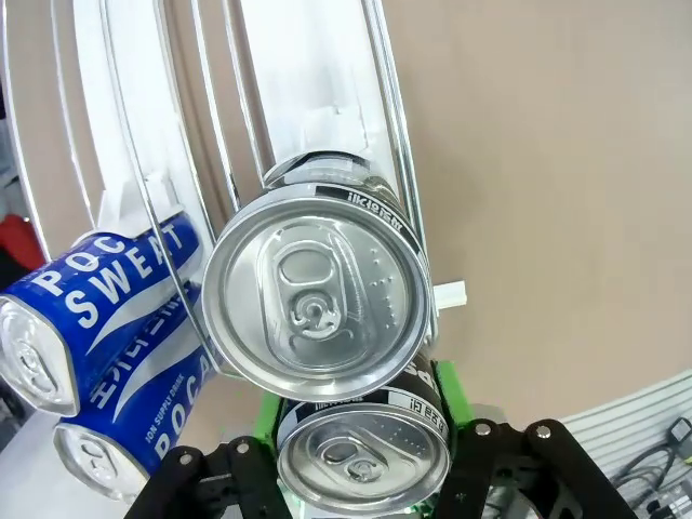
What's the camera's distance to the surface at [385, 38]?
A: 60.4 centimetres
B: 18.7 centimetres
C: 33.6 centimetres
B: 18.7 centimetres
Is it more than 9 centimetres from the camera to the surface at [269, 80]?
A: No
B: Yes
B: Yes
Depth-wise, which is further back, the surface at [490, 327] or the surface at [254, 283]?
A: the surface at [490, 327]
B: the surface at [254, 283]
A: the surface at [490, 327]
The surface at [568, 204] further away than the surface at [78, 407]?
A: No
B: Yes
B: Yes
